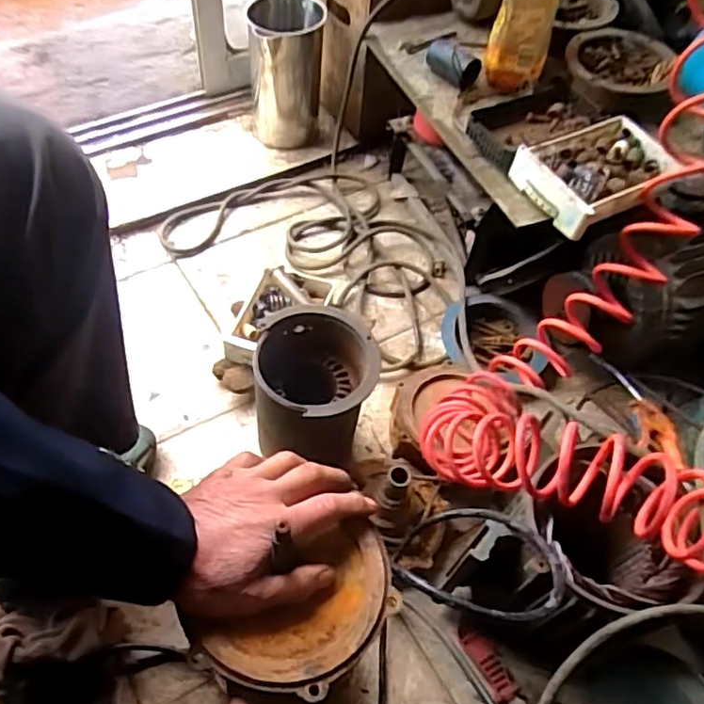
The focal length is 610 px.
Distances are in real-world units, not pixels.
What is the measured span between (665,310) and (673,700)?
50.1 centimetres

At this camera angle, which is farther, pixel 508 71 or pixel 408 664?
pixel 508 71

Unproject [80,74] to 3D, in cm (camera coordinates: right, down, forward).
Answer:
(-57.9, -57.9, 131.1)

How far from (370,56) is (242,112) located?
33.5 centimetres

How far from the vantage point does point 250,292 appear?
40.47 inches

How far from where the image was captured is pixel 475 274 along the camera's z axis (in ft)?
3.59

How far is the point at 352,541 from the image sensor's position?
450 millimetres

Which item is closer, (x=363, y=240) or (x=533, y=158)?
(x=533, y=158)

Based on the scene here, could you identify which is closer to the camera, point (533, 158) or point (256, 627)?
point (256, 627)

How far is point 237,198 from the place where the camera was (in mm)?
1204

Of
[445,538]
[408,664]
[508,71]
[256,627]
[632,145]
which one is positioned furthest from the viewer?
[508,71]

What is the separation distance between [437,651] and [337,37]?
1.12m

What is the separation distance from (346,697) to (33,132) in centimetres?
63.1

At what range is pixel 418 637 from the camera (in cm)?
70.5

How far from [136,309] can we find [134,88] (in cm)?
59.7

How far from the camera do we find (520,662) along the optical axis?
0.69 metres

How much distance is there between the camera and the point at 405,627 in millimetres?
712

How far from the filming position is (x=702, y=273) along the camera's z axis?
86.7cm

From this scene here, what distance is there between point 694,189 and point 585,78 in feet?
0.78

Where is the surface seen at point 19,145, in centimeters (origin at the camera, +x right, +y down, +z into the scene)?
(-21.3, -13.0, 38.6)

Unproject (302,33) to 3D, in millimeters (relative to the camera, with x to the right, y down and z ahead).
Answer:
(-93, -546, 1128)

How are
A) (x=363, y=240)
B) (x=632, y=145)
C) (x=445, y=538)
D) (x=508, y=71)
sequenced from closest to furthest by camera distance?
(x=445, y=538)
(x=632, y=145)
(x=508, y=71)
(x=363, y=240)

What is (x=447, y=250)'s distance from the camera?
113.3cm
